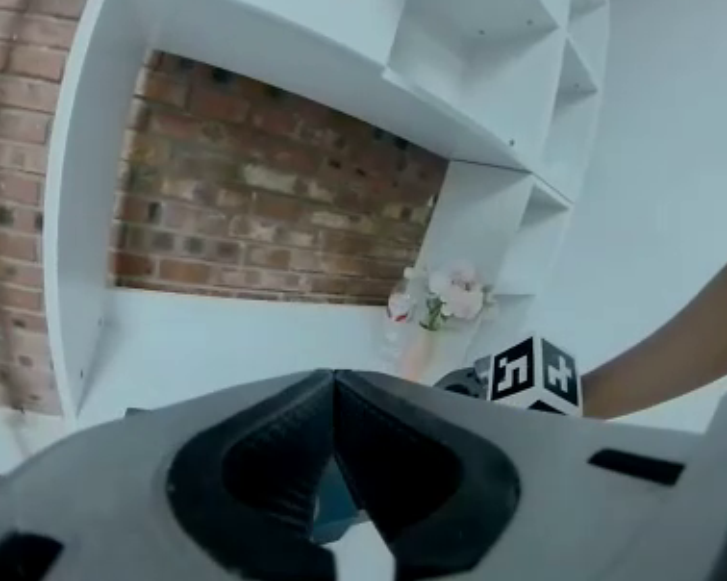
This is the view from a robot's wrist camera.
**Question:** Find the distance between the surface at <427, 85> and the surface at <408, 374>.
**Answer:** 661 millimetres or so.

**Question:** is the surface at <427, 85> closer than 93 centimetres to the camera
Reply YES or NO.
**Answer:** YES

